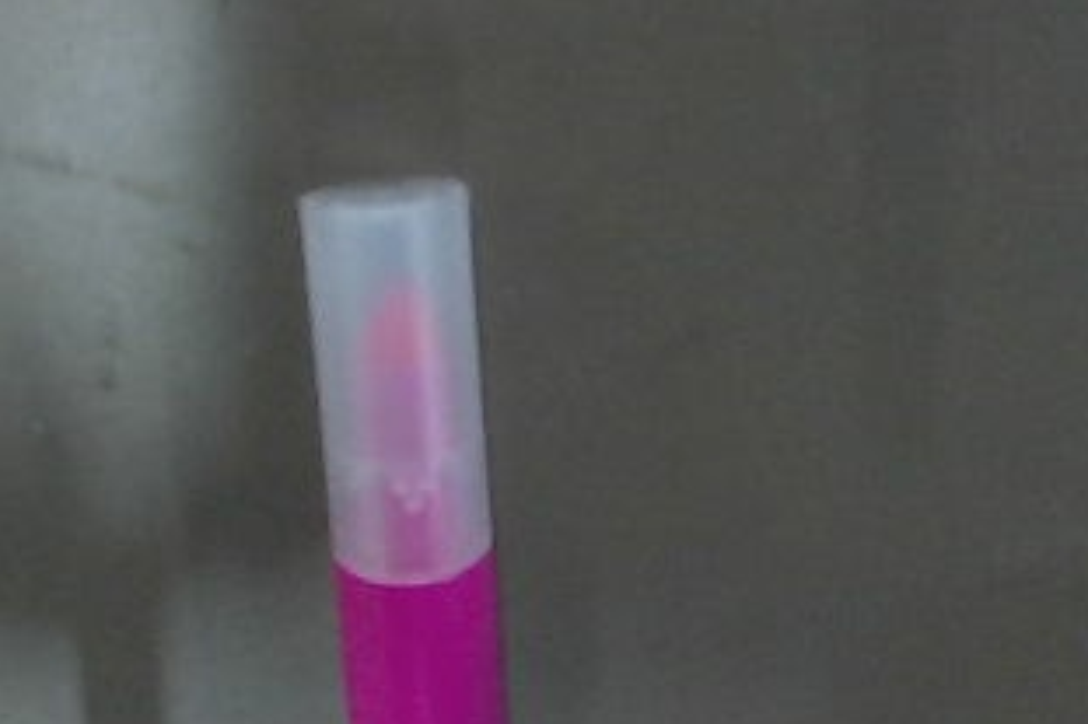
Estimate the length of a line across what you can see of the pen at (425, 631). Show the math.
Actual span ≈ 1.5 cm
Edges: (344, 638), (497, 626)
Span in pixels = √((497 − 344)² + (638 − 626)²) = 153 px
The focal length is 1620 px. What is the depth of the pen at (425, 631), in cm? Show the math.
Distance from the camera = focal length × actual span / span in pixels = 1620 × 1.5 / 153 = 15.9 cm
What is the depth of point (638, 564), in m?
0.166
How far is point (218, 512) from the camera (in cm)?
16.3
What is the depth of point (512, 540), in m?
0.166
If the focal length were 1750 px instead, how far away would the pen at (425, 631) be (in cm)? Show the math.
Distance from the camera = focal length × actual span / span in pixels = 1750 × 1.5 / 153 = 17.2 cm
